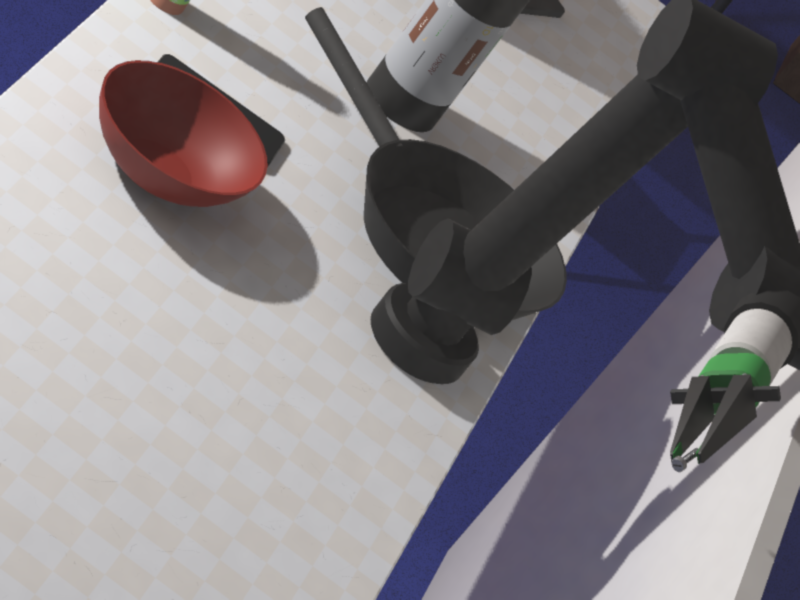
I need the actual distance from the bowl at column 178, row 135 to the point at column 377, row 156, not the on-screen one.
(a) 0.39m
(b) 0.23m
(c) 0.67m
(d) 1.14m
b
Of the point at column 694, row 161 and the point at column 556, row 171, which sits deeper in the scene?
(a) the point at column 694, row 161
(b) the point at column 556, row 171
a
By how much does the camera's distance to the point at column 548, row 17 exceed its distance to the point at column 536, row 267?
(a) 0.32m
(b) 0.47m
b
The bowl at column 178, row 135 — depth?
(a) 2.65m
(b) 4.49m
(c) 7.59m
a
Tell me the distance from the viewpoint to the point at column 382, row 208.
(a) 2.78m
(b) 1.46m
a
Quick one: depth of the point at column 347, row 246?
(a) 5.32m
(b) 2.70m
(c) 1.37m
b
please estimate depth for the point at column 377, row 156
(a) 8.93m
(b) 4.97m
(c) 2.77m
c
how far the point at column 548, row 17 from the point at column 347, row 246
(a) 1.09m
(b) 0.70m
b
